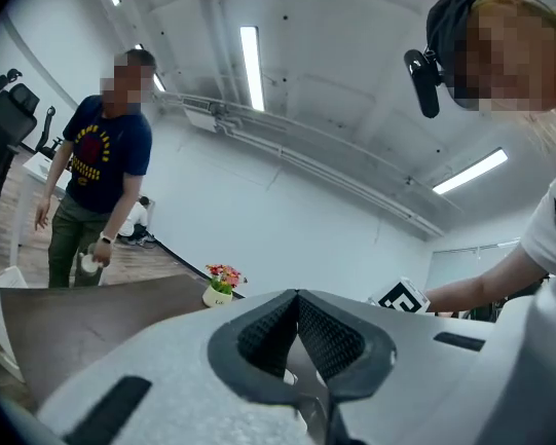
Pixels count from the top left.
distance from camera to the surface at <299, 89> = 86.2 inches
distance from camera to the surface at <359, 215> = 113.8 inches
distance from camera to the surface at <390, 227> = 110.0 inches
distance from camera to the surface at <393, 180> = 110.0 inches
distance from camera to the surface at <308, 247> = 110.4 inches
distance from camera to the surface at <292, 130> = 117.7 inches
